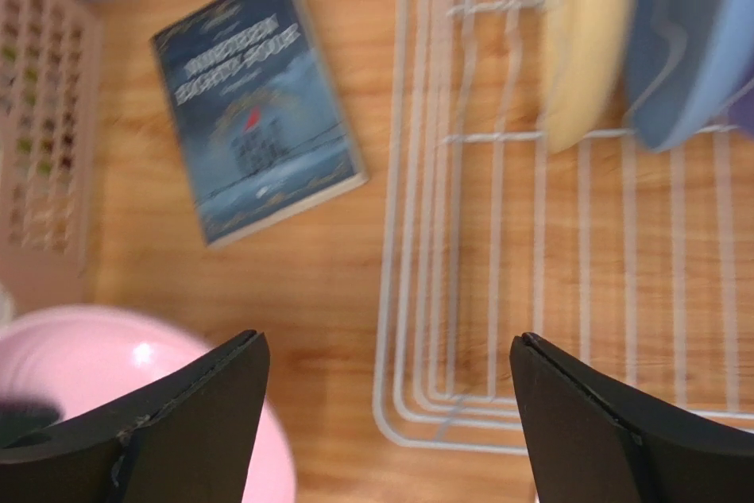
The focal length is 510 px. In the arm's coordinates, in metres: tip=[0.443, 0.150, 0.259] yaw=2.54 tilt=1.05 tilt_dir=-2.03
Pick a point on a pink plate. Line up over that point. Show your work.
Pink plate: pixel (101, 357)
Where the gripper would land: (469, 355)
Offset right in the image: about -0.202 m
Offset up in the image: about -0.001 m
Image right, in the arm's axes = (cos(yaw), sin(yaw)) = (cos(2.54), sin(2.54)) = (-0.824, 0.566)
Image up, in the arm's axes = (-sin(yaw), cos(yaw)) = (-0.566, -0.824)
Move = offset right * image right + offset up * image up = -0.202 * (-0.824, 0.566) + (-0.001) * (-0.566, -0.824) = (0.167, -0.114) m
New position = tip + move = (0.443, 0.150) + (0.167, -0.114) = (0.610, 0.036) m
Distance to move = sqrt(0.167^2 + (-0.114)^2) = 0.202 m
Lined up to begin with (within 0.02 m)? 0.202 >= 0.02, so no
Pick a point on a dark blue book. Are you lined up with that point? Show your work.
Dark blue book: pixel (256, 114)
Where the gripper would land: (469, 355)
Offset right in the image: about -0.168 m
Offset up in the image: about 0.202 m
Image right, in the arm's axes = (cos(yaw), sin(yaw)) = (cos(2.54), sin(2.54)) = (-0.824, 0.566)
Image up, in the arm's axes = (-sin(yaw), cos(yaw)) = (-0.566, -0.824)
Move = offset right * image right + offset up * image up = -0.168 * (-0.824, 0.566) + 0.202 * (-0.566, -0.824) = (0.024, -0.262) m
New position = tip + move = (0.443, 0.150) + (0.024, -0.262) = (0.467, -0.112) m
Distance to move = sqrt(0.024^2 + (-0.262)^2) = 0.263 m
Lined up (within 0.02 m)? 0.263 >= 0.02, so no
